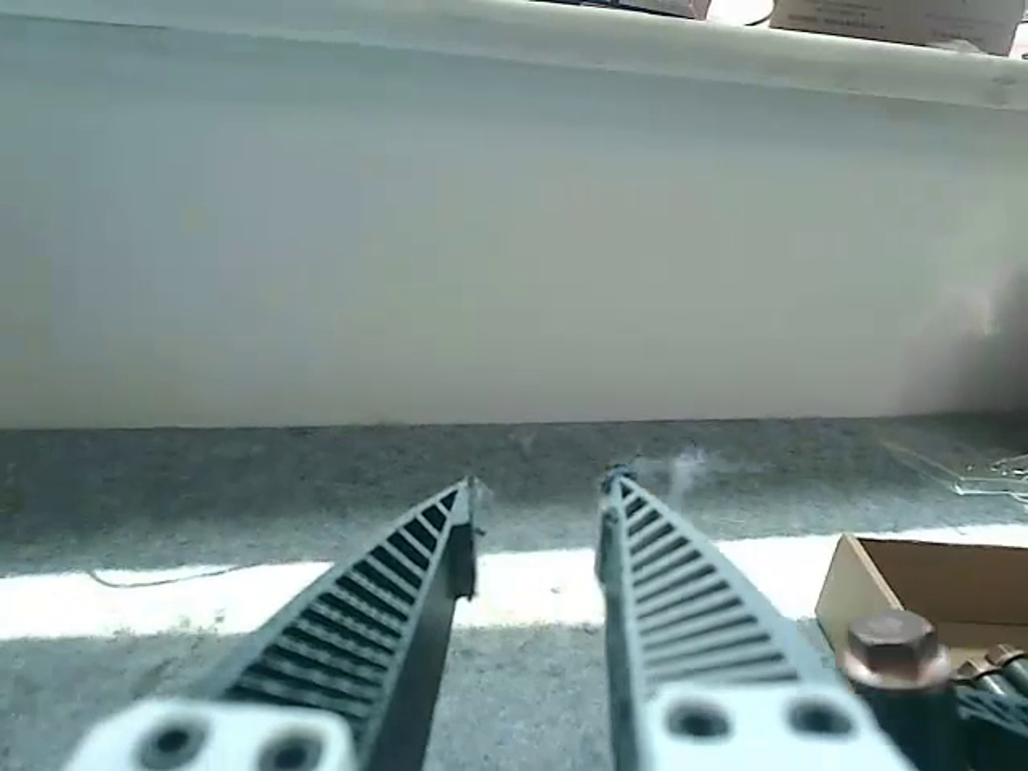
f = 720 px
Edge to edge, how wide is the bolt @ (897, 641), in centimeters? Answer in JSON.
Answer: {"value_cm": 1.6}
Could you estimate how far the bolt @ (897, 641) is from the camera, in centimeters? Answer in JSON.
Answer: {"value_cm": 13.6}
